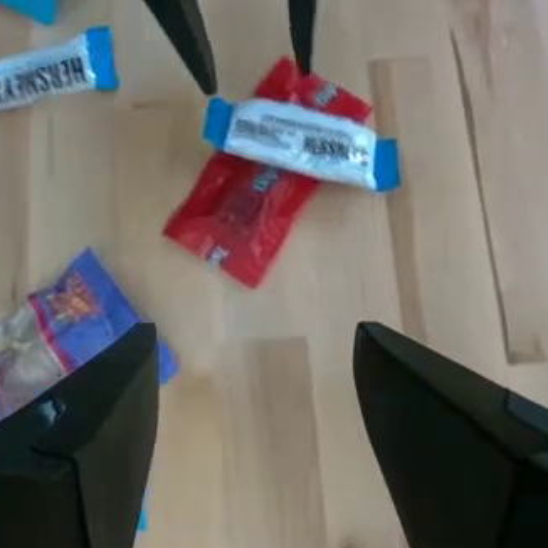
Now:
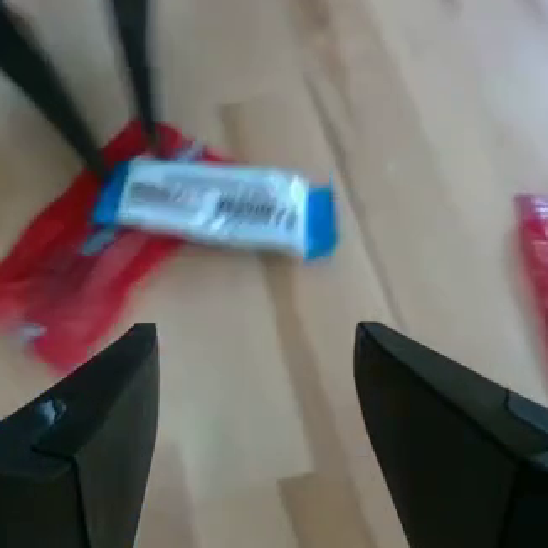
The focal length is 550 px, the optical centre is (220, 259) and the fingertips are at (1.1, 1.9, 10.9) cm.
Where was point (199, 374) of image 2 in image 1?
[332, 290]
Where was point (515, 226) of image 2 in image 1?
out of view
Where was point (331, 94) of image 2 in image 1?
[472, 58]
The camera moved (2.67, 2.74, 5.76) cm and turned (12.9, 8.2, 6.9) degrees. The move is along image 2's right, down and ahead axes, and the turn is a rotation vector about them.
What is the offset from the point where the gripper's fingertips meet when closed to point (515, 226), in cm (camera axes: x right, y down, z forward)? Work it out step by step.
Match in image 1: out of view, so can't triangulate
Depth by eye ~ 21.9 cm
Right of the camera ~ 11.9 cm
Down from the camera ~ -1.3 cm
From the fingertips = (right, down, depth) - fingertips = (11.9, -1.3, 21.9) - (1.1, 1.9, 10.9) = (10.8, -3.2, 11.0) cm
Would closing now pinch that exact spot? no
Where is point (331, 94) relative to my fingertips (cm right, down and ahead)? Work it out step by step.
Match in image 1: (472, 58)
Lens distortion: small
Without the rotation = (472, 58) rotated by (-12.9, -8.2, -6.9) degrees = (355, 175)
Disparity in y = 175 - 94 = 81 px
Pixels from centre = 175 - 259 = -84 px
Depth = (focal length * move down - pixels from centre * move ahead) / disparity = (550 * 2.74 - (-84) * 5.76) / 81 = (1507 - (-483.84)) / 81 = 1990.84 / 81 = 24.6 cm
Right of the camera = (x - centre x) * depth / focal length = (331 - 220) * 24.6 / 550 = 5.0 cm
Down from the camera = (y - centre y) * depth / focal length = (94 - 259) * 24.6 / 550 = -7.4 cm
From the fingertips = (right, down, depth) - fingertips = (5.0, -7.4, 24.6) - (1.1, 1.9, 10.9) = (3.9, -9.3, 13.7) cm
Would closing now pinch that exact spot? no
